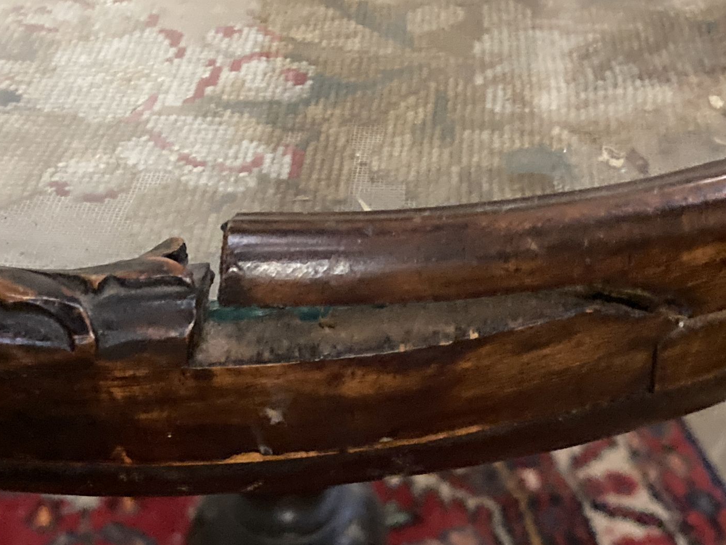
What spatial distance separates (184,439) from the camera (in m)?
0.31

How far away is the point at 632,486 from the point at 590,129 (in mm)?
658

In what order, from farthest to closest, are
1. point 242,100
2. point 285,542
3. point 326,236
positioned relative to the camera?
1. point 285,542
2. point 242,100
3. point 326,236

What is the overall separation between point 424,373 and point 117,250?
0.13 m

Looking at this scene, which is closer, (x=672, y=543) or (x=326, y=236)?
(x=326, y=236)

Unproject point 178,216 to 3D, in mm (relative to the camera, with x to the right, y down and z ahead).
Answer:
(-74, -22, 367)

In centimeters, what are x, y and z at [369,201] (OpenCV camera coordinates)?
(0, -3, 37)

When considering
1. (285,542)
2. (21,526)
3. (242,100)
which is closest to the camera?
(242,100)

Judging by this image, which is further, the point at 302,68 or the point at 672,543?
the point at 672,543

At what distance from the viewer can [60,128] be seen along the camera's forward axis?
1.39 ft

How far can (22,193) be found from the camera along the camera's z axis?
0.39 metres

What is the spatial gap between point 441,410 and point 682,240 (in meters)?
0.10

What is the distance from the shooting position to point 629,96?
1.43 feet

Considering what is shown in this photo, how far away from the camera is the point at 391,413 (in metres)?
0.31

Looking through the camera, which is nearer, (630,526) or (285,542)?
(285,542)

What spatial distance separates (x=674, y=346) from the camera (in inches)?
12.9

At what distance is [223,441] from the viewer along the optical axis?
31 centimetres

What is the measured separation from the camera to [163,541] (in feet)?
3.01

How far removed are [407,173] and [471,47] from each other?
0.12m

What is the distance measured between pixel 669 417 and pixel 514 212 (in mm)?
127

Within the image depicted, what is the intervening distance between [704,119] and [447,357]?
20cm

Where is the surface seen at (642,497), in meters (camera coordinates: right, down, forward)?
(0.29, 0.24, 0.97)

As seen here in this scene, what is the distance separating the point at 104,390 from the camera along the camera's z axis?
29 cm
